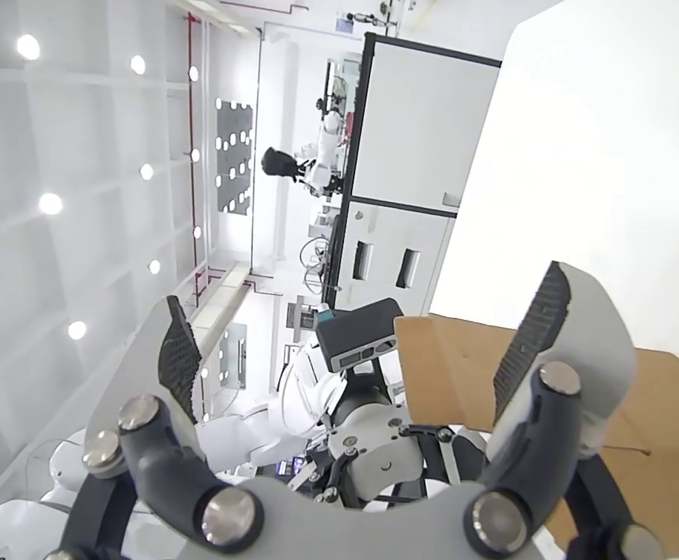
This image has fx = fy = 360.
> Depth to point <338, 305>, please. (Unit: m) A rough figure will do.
Approximately 1.07 metres
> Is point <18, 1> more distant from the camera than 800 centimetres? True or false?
False
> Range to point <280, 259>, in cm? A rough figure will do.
Approximately 708 centimetres
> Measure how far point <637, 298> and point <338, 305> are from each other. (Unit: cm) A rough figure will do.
Approximately 87 centimetres
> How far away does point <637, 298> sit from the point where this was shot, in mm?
Approximately 230 millimetres
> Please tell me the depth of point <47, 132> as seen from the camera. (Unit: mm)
Approximately 4252 millimetres
